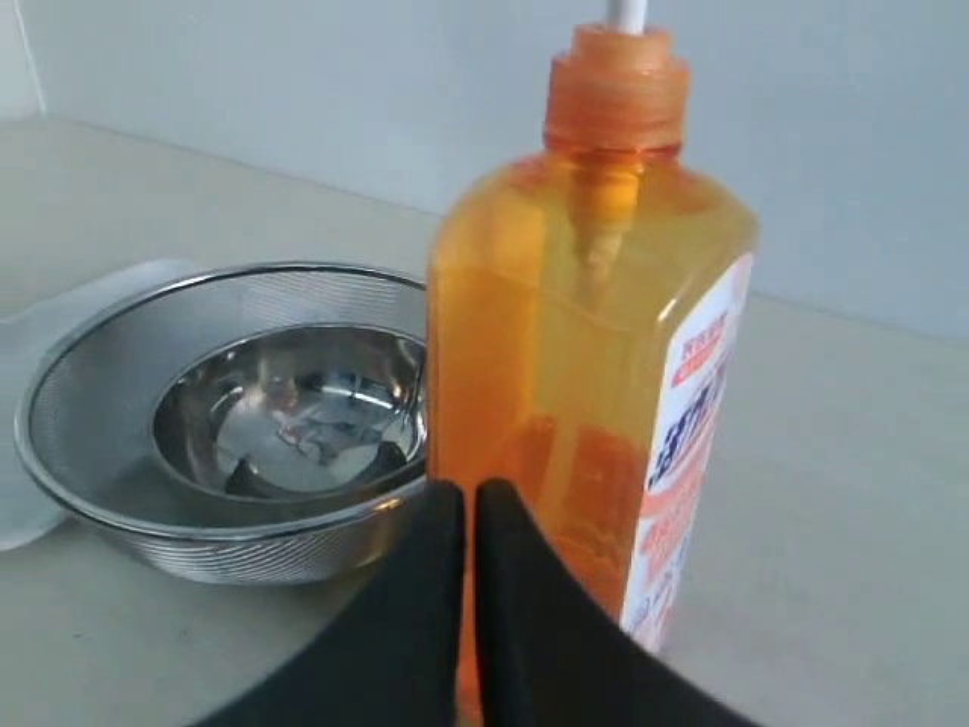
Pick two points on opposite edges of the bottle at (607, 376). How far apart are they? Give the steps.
True size ≈ 9.5 cm
Endpoints: (429, 334), (718, 403)
Apparent size = √((718 - 429)² + (403 - 334)²) = 297 px
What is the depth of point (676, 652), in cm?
31.8
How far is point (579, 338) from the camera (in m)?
0.195
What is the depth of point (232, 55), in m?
0.751
